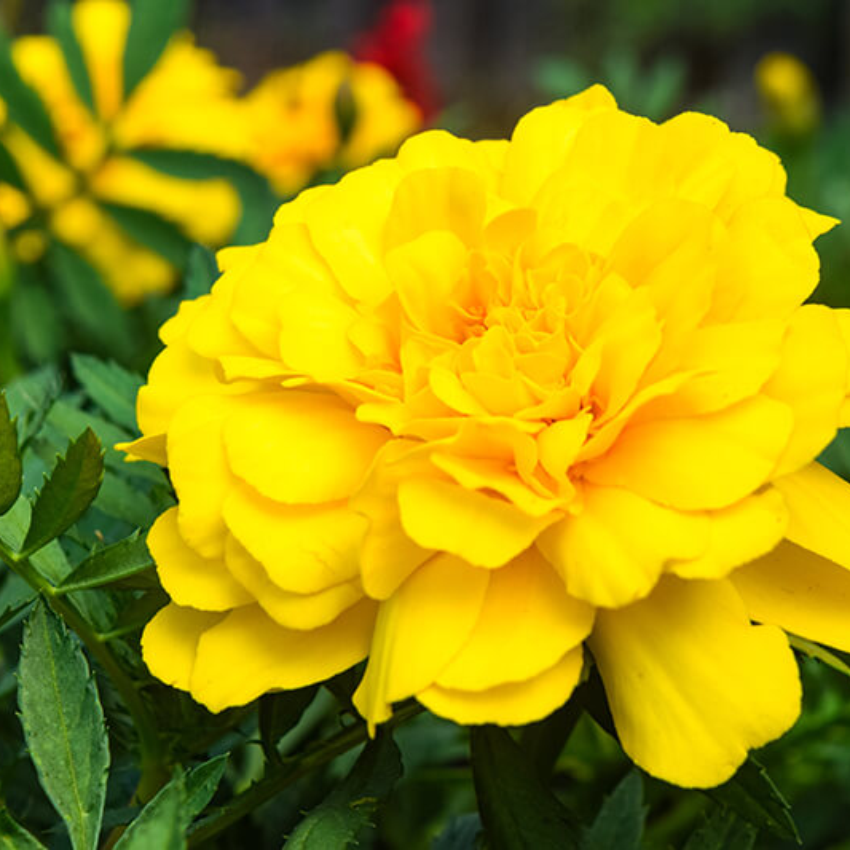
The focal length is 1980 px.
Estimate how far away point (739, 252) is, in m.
0.14
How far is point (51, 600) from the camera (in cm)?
13.9
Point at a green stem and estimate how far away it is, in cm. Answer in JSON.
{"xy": [102, 657], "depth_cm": 14.1}
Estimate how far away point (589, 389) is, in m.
0.14
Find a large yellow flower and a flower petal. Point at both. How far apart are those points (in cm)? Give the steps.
Large yellow flower: pixel (530, 439), depth: about 13.2 cm
Flower petal: pixel (694, 681), depth: about 12.8 cm
Gap in the image plane: about 1.9 cm
Depth gap = 13.2 - 12.8 = 0.4 cm
Distance = sqrt(gap in the image plane^2 + depth gap^2) = sqrt(1.9^2 + 0.4^2) = 1.9 cm
